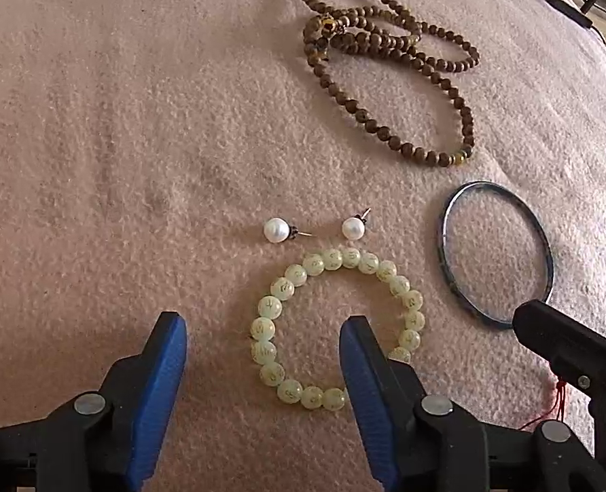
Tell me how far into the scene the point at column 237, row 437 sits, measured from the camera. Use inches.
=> 4.8
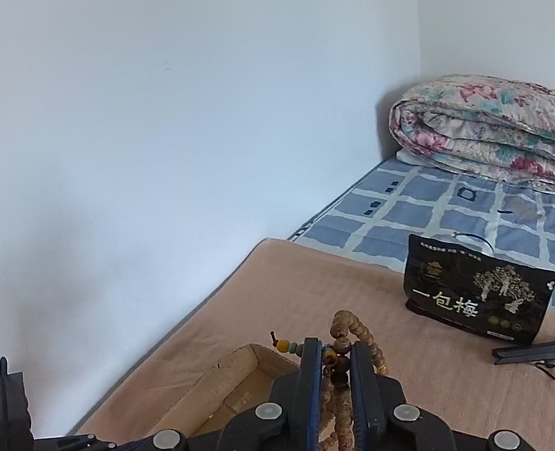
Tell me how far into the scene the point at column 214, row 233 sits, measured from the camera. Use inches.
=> 25.4
